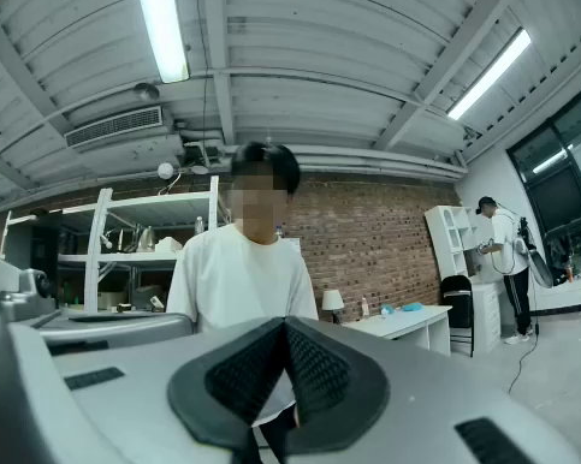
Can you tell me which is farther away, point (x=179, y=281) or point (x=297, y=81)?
Point (x=297, y=81).
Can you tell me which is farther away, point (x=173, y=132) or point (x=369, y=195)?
Point (x=369, y=195).
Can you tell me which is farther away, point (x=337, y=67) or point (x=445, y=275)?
Point (x=445, y=275).
